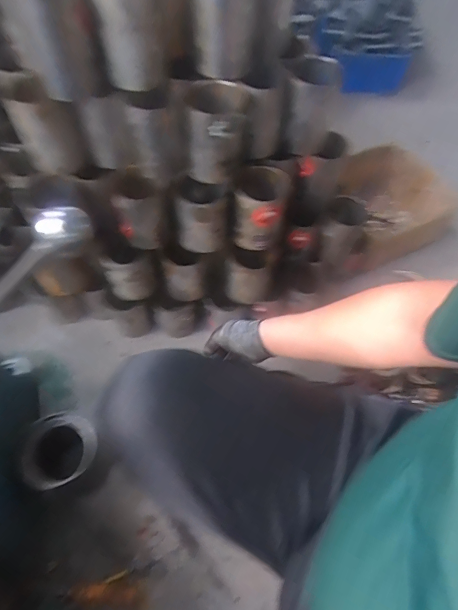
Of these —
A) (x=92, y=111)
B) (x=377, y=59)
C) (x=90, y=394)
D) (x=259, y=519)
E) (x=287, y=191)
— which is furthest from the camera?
(x=377, y=59)

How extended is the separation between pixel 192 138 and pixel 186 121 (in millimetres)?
29

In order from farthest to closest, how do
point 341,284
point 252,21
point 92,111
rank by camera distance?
1. point 341,284
2. point 92,111
3. point 252,21

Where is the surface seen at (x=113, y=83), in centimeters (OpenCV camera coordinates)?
(-17.6, -33.9, 59.2)

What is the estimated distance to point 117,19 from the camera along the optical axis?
52.0 centimetres

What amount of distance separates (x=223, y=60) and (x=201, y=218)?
24.6 centimetres

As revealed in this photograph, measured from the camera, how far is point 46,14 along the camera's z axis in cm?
51.4

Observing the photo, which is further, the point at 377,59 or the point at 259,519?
the point at 377,59

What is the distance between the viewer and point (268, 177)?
717 millimetres

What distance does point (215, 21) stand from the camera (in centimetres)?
55.9

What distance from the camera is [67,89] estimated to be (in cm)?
58.7

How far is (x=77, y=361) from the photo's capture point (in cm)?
95.8

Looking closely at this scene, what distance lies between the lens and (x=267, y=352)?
63.4cm

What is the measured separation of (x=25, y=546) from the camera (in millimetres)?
661

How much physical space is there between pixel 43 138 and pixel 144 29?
231 millimetres

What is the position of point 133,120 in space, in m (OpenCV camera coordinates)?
(-0.150, -0.287, 0.603)

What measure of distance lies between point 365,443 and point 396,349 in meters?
0.125

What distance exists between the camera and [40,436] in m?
0.664

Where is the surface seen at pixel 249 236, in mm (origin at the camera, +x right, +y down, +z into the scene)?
(39, -133, 752)

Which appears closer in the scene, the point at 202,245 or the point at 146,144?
the point at 146,144

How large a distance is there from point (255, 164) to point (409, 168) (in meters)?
0.577

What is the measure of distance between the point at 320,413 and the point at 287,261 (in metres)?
0.479
